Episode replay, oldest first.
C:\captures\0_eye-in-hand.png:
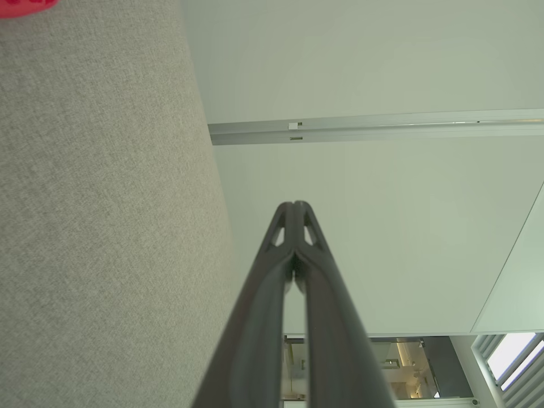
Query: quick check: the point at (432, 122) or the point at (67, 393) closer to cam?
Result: point at (67, 393)
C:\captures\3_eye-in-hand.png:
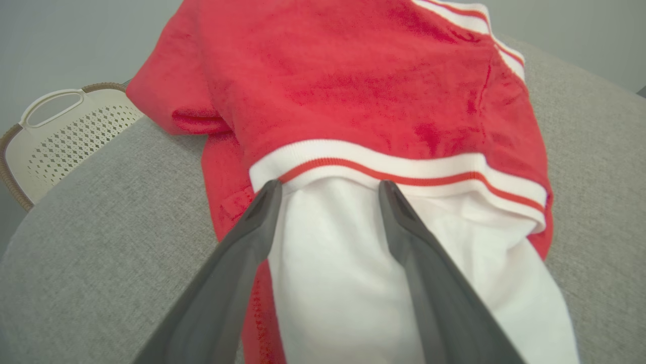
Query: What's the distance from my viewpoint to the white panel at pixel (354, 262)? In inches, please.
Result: 3.2
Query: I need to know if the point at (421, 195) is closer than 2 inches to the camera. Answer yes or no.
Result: no
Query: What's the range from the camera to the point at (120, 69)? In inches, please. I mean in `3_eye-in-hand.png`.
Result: 21.0
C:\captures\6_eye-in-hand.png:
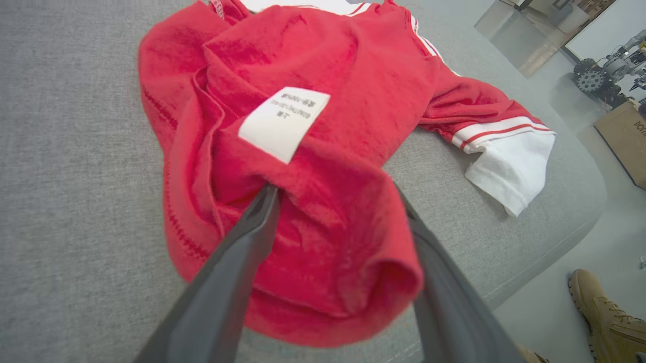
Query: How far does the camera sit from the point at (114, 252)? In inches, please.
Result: 4.2
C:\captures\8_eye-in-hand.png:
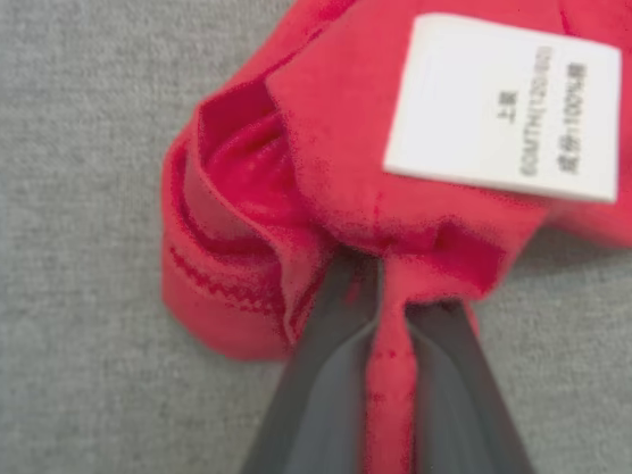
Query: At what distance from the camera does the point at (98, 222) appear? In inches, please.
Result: 4.5
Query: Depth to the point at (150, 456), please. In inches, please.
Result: 4.2
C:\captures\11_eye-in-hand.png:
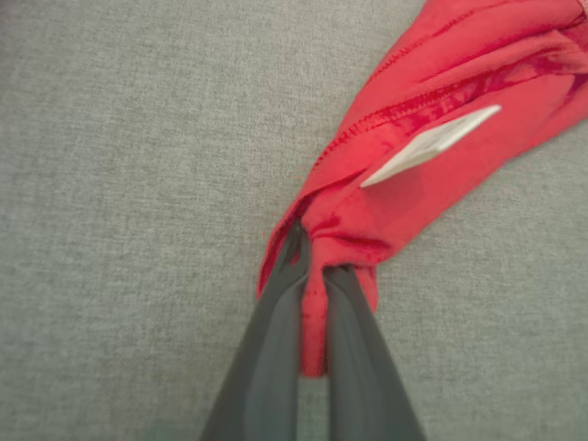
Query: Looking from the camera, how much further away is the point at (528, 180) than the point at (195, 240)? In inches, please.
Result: 1.5
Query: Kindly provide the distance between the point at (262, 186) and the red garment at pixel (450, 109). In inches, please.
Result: 3.6
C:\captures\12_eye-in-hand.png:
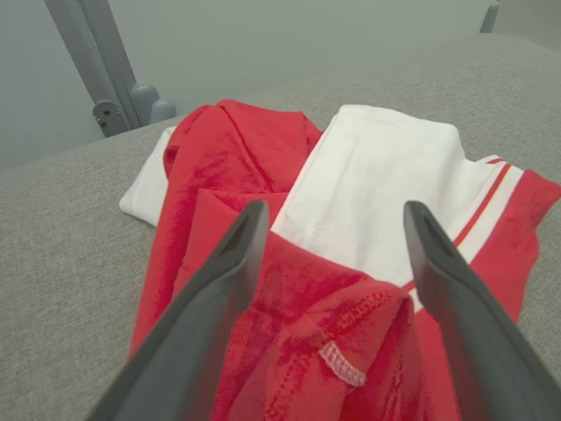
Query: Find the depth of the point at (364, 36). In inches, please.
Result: 28.7
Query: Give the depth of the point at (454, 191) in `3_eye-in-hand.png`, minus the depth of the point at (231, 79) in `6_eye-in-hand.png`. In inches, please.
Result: -1.4
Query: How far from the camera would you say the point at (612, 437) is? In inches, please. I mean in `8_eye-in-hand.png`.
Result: 4.6
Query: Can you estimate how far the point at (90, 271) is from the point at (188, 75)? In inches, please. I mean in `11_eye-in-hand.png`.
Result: 3.4
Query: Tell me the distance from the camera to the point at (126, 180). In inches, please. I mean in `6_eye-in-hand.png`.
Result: 4.7
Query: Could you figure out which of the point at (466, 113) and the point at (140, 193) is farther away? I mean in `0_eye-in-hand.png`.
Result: point at (466, 113)
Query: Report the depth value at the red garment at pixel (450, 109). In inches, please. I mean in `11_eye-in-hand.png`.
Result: 5.1
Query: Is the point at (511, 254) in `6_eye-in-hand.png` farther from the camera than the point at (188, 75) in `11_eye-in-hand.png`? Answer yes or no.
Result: yes
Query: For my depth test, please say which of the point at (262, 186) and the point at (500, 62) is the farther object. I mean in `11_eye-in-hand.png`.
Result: point at (500, 62)
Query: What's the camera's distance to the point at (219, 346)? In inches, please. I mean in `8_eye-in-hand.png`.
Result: 4.3
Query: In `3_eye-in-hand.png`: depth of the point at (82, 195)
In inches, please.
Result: 5.6
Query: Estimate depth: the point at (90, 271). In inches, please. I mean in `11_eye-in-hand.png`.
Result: 3.7
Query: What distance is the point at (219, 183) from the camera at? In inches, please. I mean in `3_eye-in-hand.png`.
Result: 5.1
